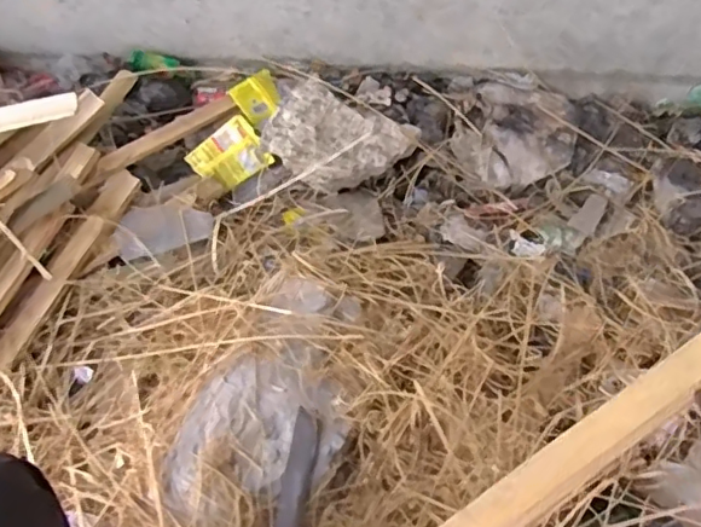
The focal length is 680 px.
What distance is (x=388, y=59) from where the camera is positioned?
1.20 m

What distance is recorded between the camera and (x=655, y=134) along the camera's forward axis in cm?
124.9

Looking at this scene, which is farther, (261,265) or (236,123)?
(236,123)

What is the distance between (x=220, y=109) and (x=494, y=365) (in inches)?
25.51

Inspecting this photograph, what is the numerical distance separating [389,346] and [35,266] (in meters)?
0.51

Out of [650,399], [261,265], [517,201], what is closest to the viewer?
[650,399]

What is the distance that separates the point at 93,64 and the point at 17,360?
21.50 inches

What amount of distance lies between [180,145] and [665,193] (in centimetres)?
82.3

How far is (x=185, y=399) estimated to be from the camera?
2.817 feet

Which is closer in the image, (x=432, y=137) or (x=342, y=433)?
(x=342, y=433)

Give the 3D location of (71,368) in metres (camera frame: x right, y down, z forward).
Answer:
(-0.376, 0.141, 0.918)

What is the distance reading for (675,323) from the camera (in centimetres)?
101.6

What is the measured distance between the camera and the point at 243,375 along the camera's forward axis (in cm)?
86.6

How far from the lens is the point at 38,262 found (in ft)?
3.15

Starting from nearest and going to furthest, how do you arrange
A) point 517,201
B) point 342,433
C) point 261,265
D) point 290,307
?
point 342,433 < point 290,307 < point 261,265 < point 517,201

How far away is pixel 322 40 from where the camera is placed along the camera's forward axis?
1.17m

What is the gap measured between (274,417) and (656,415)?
58.6 cm

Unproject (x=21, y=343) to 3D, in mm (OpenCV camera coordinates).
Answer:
(-451, 110, 932)

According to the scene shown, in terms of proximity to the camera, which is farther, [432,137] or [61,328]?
[432,137]

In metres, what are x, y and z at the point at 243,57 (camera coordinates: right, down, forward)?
(-0.191, -0.368, 1.217)

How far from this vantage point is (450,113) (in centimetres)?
118.5

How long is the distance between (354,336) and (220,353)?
0.17m

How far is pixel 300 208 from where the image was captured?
1126 millimetres
